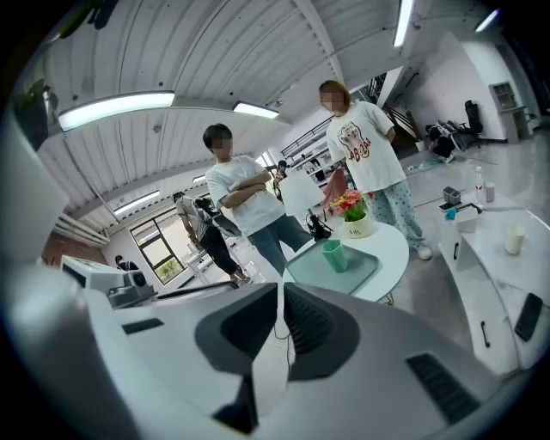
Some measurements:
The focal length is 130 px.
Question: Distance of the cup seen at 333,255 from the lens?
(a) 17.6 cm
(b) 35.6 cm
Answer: b

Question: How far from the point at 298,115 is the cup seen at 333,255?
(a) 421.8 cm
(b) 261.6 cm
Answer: a

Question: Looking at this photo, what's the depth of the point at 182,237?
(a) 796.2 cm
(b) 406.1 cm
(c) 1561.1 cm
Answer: b

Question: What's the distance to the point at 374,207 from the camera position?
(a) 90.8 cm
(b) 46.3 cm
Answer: a

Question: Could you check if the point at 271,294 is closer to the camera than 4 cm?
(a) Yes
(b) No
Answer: b

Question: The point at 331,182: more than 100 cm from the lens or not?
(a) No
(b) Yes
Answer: b

